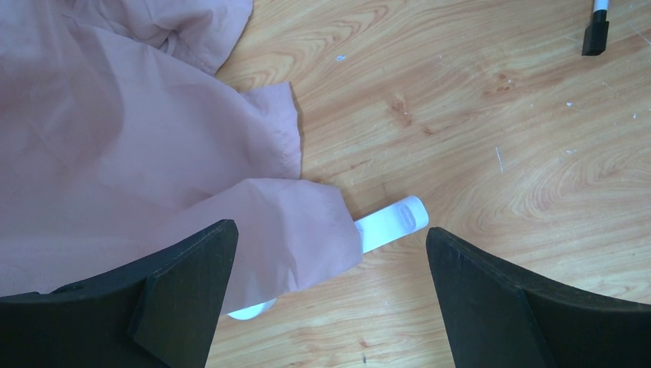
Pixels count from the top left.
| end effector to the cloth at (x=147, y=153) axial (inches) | 5 |
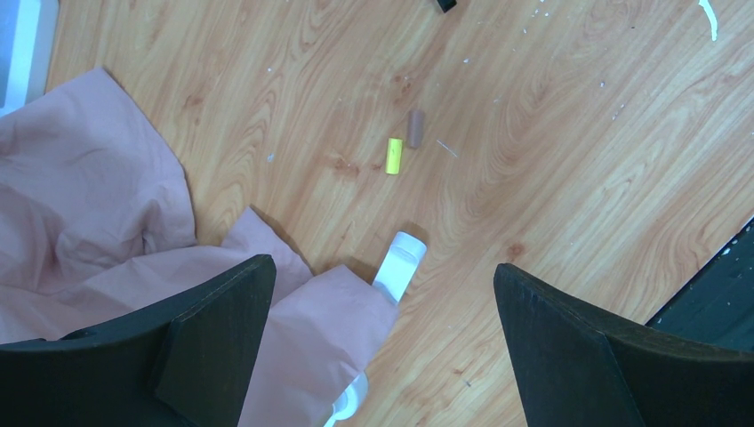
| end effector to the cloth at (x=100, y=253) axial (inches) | 6 |
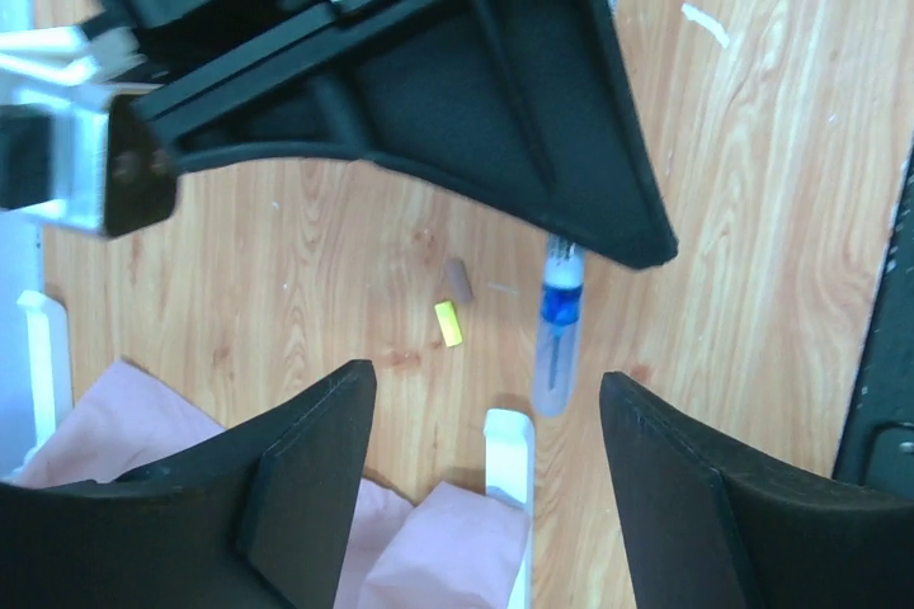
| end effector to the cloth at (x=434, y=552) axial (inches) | 1 |
